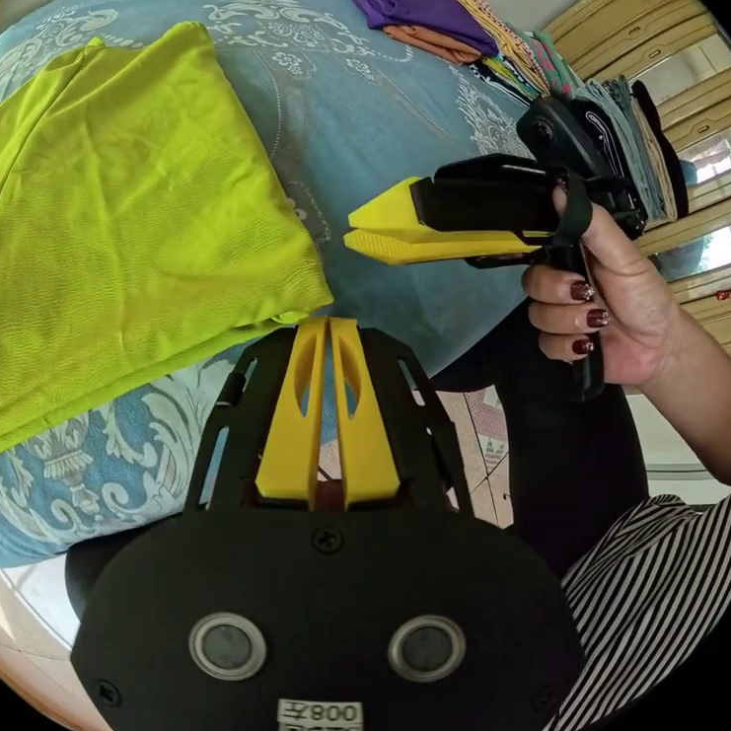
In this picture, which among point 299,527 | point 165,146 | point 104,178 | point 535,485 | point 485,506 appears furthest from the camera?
point 485,506

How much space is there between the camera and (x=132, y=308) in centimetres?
13.4

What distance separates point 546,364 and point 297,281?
1.187ft

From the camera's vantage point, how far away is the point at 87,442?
0.410ft

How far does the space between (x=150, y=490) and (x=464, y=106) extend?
0.74 m

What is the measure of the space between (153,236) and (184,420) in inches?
5.08

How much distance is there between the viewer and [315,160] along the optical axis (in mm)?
225

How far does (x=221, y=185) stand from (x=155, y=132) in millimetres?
86

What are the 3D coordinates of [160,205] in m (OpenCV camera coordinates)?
(-0.139, -0.108, 0.135)

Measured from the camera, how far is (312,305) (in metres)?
0.17

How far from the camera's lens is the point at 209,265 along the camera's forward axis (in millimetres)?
153

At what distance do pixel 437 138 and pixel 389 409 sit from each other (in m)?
0.43

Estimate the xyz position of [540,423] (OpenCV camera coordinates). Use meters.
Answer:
(0.252, 0.088, 0.359)

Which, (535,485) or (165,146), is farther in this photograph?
(535,485)

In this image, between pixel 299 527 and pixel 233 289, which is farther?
pixel 233 289

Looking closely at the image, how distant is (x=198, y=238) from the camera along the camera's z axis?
15.0cm

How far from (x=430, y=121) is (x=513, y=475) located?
56.1cm

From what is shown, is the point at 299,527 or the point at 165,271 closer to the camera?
the point at 299,527

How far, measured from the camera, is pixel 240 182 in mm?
155

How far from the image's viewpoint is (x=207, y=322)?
0.15m

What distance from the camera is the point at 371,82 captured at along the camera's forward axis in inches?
10.84

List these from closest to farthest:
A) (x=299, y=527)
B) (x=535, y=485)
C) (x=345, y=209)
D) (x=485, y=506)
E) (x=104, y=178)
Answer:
1. (x=299, y=527)
2. (x=104, y=178)
3. (x=345, y=209)
4. (x=535, y=485)
5. (x=485, y=506)

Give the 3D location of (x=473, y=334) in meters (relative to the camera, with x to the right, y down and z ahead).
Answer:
(0.126, -0.033, 0.312)
